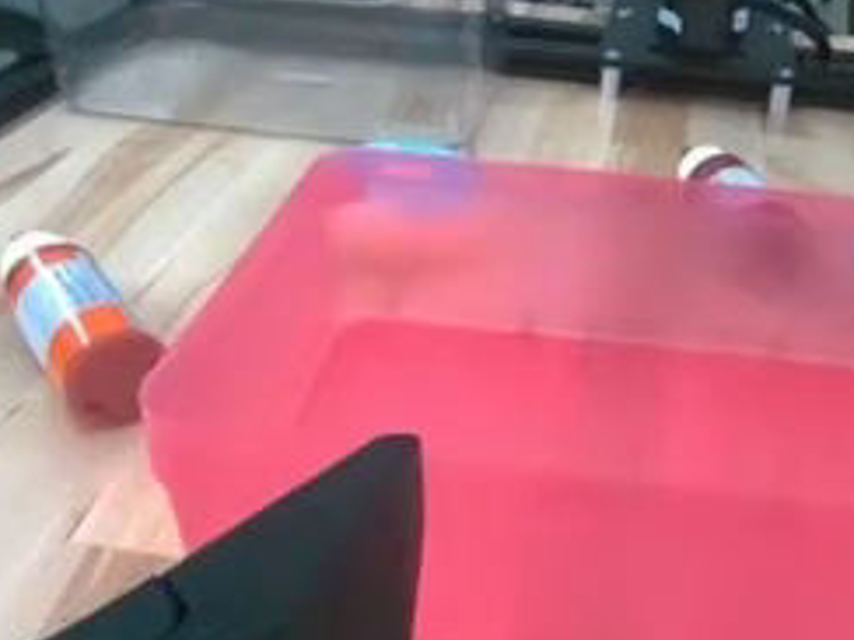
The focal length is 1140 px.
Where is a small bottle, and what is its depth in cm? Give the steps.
Position in the image: (99, 354)
Edges: (36, 359), (118, 294)
Size in pixels = sqrt((118 - 36)**2 + (359 - 294)**2) = 105 px
True size ~ 3.3 cm
Distance from the camera = focal length * true size / size in pixels = 1140 * 3.3 / 105 = 35.8 cm
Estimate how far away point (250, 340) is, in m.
0.334
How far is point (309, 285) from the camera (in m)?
0.391
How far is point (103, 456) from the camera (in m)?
0.358
